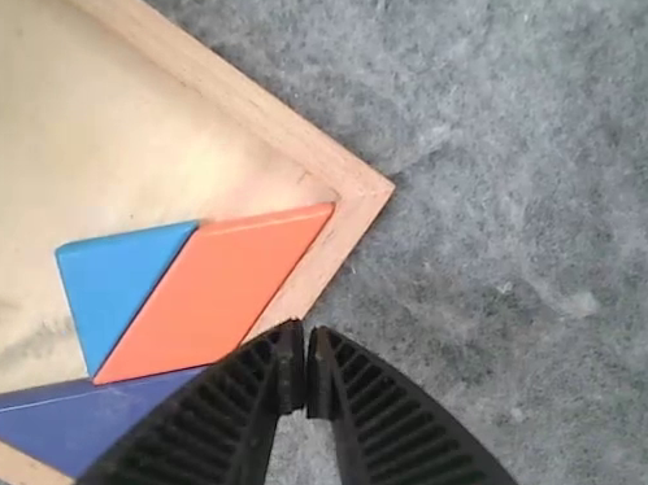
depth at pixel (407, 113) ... 0.155m
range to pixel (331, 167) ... 0.149m
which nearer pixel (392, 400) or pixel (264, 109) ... pixel (392, 400)
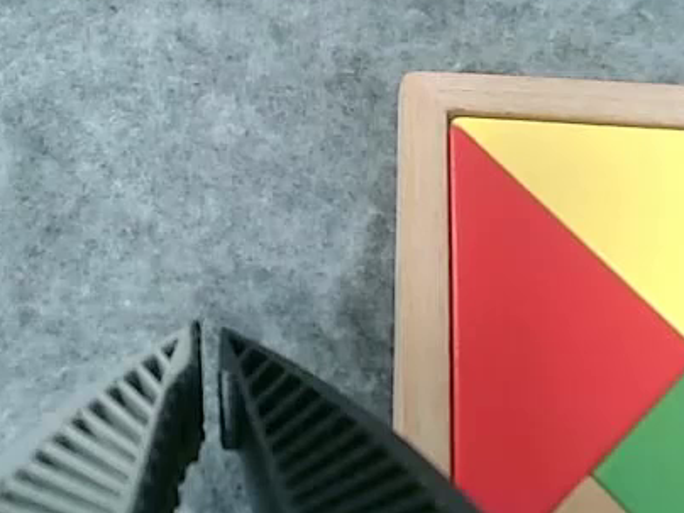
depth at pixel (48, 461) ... 0.093m
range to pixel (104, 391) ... 0.107m
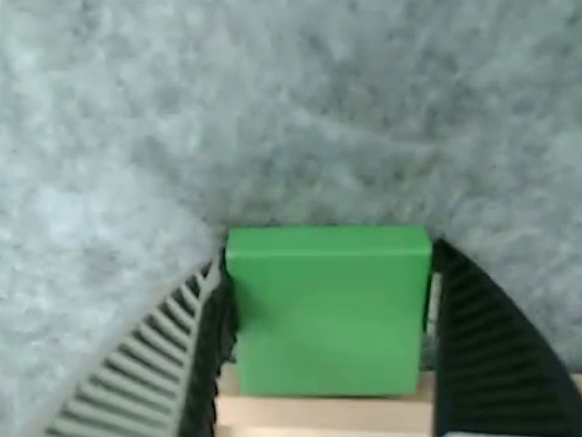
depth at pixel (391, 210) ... 0.113m
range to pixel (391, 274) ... 0.111m
